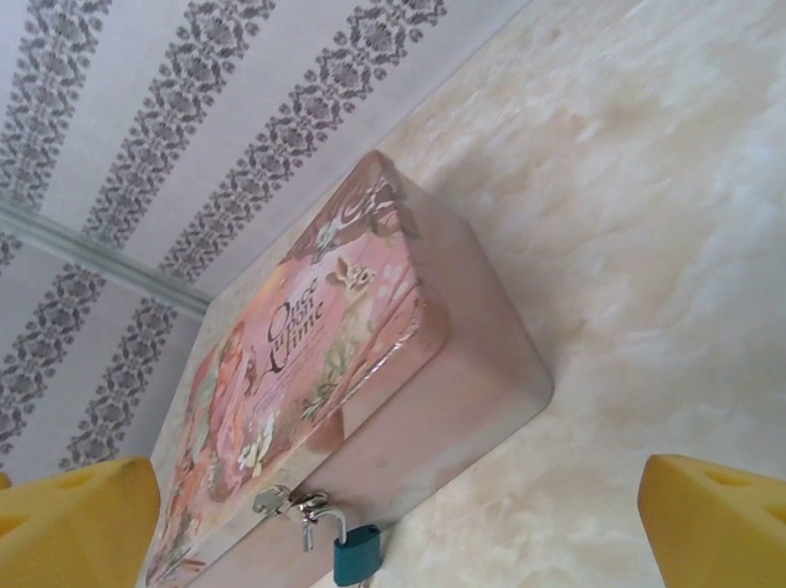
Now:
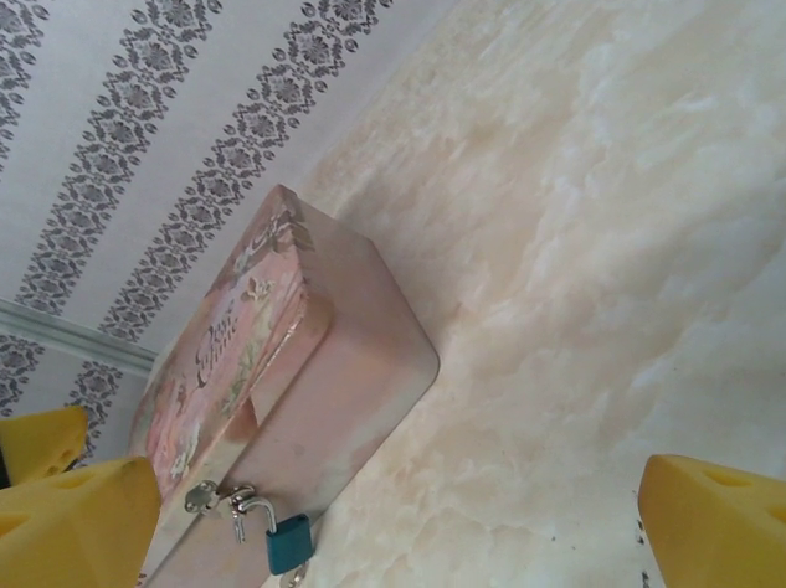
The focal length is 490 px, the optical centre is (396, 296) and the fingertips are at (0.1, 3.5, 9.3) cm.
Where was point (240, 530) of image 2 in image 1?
[309, 537]
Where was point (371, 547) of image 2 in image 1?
[453, 581]
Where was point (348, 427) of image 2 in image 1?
[440, 446]
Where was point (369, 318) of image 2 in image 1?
[482, 329]
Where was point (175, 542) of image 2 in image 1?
[239, 538]
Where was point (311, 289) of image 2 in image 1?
[426, 294]
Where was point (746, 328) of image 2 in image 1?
out of view
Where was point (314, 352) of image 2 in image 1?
[422, 368]
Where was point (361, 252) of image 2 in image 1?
[462, 239]
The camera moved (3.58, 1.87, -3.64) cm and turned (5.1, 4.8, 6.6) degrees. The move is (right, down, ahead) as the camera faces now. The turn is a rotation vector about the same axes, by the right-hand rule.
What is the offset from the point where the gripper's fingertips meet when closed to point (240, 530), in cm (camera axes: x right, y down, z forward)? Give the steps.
Match in image 1: (309, 537)
Lens distortion: small
Without the rotation = (309, 537) rotated by (-5.1, -4.8, -6.6) degrees = (293, 610)
Parallax in y = 610 − 530 = 80 px
Pixels from centre = 610 − 296 = 314 px
Depth = (focal length × move down − pixels from centre × move ahead) ÷ parallax = (490 × 1.87 − 314 × (-3.64)) ÷ 80 = (916.3 − (-1142.96)) ÷ 80 = 2059.26 ÷ 80 = 25.7 cm
Right of the camera = (x − centre x) × depth ÷ focal length = (240 − 396) × 25.7 ÷ 490 = -8.2 cm
Down from the camera = (y − centre y) × depth ÷ focal length = (530 − 296) × 25.7 ÷ 490 = 12.3 cm
From the fingertips = (right, down, depth) − fingertips = (-8.2, 12.3, 25.7) − (0.1, 3.5, 9.3) = (-8.3, 8.8, 16.4) cm
Is that point where the fingertips would close? no
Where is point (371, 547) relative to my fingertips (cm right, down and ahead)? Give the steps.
Match in image 1: (453, 581)
Lens distortion: small
Without the rotation = (453, 581) rotated by (-5.1, -4.8, -6.6) degrees = (450, 633)
Parallax in y = 633 − 547 = 86 px
Pixels from centre = 633 − 296 = 337 px
Depth = (focal length × move down − pixels from centre × move ahead) ÷ parallax = (490 × 1.87 − 337 × (-3.64)) ÷ 86 = (916.3 − (-1226.68)) ÷ 86 = 2142.98 ÷ 86 = 24.9 cm
Right of the camera = (x − centre x) × depth ÷ focal length = (371 − 396) × 24.9 ÷ 490 = -1.3 cm
Down from the camera = (y − centre y) × depth ÷ focal length = (547 − 296) × 24.9 ÷ 490 = 12.8 cm
From the fingertips = (right, down, depth) − fingertips = (-1.3, 12.8, 24.9) − (0.1, 3.5, 9.3) = (-1.4, 9.3, 15.6) cm
Is that point where the fingertips would close? no
